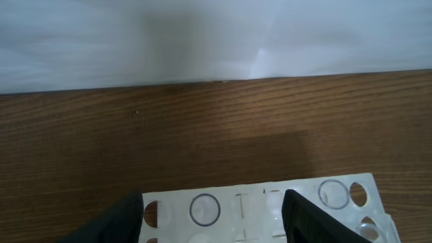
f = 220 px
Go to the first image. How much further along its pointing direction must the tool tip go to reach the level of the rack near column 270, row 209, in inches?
1.8
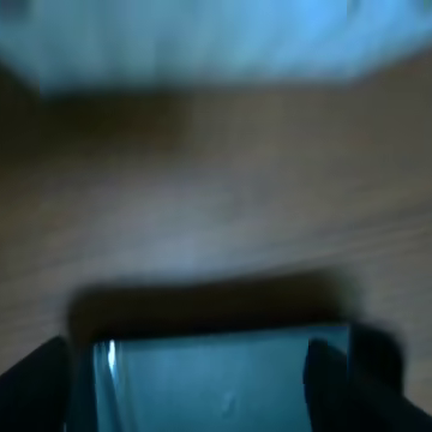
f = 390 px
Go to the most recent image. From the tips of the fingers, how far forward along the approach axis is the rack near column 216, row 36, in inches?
6.0
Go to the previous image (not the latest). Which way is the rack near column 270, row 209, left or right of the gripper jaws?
right
